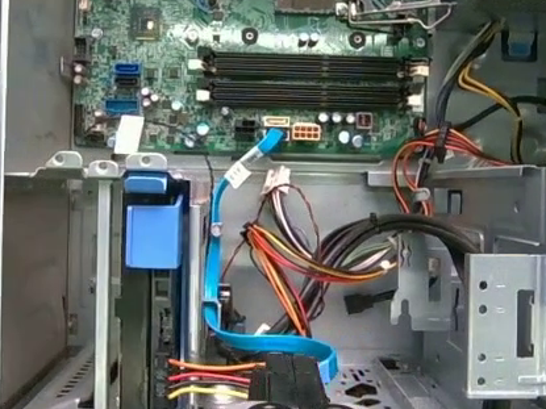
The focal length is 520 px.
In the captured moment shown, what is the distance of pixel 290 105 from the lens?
13.77 inches

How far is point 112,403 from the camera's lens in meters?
0.224

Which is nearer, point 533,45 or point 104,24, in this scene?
point 104,24

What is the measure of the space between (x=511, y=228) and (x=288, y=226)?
0.135 meters

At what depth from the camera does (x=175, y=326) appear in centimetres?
22.5

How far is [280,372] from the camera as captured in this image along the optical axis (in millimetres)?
151

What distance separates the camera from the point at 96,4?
34.4 cm

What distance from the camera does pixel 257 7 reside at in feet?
1.153

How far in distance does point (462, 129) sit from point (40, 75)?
0.926ft

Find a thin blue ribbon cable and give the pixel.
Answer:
(215,266)

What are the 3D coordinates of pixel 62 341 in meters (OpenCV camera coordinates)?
(-0.139, 0.090, 0.341)

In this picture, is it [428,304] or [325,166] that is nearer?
[428,304]

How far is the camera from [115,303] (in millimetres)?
221

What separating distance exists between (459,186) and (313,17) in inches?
5.92

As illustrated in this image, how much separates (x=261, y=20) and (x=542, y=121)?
21.4 centimetres

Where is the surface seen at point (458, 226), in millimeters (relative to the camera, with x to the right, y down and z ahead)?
(107, 13, 306)

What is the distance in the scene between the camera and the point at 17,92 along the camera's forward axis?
0.271 metres

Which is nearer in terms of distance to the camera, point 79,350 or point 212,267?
point 212,267
